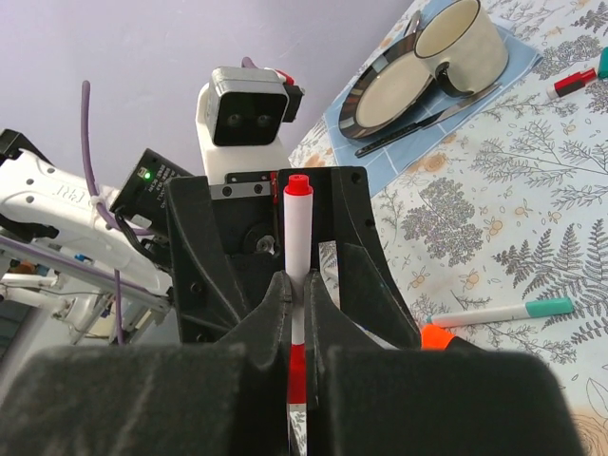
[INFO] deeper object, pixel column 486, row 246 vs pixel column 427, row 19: Pixel column 427, row 19.
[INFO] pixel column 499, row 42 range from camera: 46 centimeters.
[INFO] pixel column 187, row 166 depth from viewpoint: 85 centimeters.
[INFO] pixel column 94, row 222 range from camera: 37 centimeters.
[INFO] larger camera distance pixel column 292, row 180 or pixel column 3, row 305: Pixel column 3, row 305.
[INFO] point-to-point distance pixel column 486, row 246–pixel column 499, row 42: 27 centimeters.
